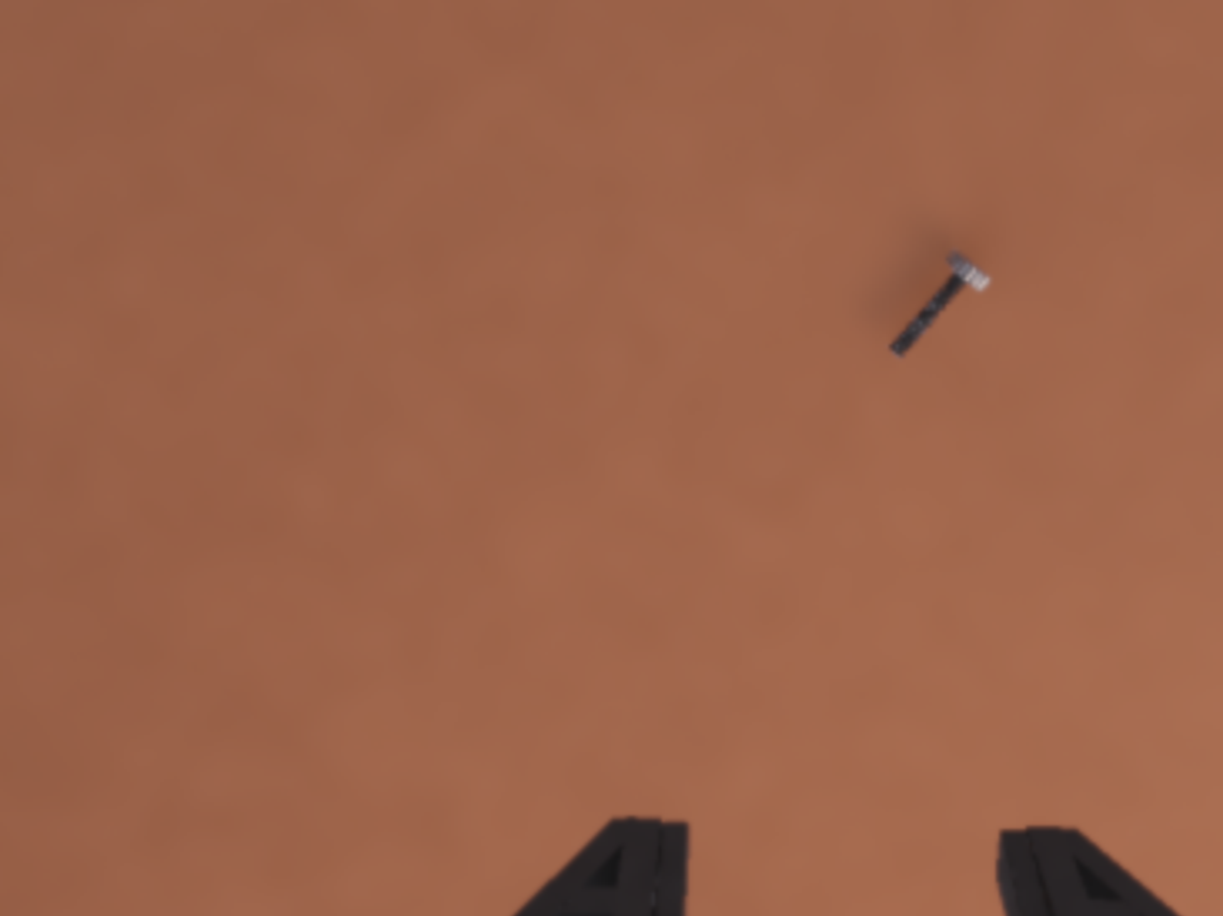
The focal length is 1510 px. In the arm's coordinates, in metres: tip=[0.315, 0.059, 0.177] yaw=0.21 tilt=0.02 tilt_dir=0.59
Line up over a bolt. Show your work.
Bolt: at (940, 299)
Where the gripper would land: (772, 254)
Offset right in the image ≈ 0.033 m
Offset up in the image ≈ -0.007 m
Image right, in the arm's axes = (cos(yaw), sin(yaw)) = (cos(0.21), sin(0.21)) = (0.978, 0.208)
Image up, in the arm's axes = (-sin(yaw), cos(yaw)) = (-0.208, 0.978)
Move = offset right × image right + offset up × image up = 0.033 × (0.978, 0.208) + (-0.007) × (-0.208, 0.978) = (0.034, 0.000) m
New position = tip + move = (0.315, 0.059) + (0.034, 0.000) = (0.349, 0.059) m
Distance to move = √(0.034² + 0.000²) = 0.034 m
Lined up already (within 0.02 m)? 0.034 ≥ 0.02, so no
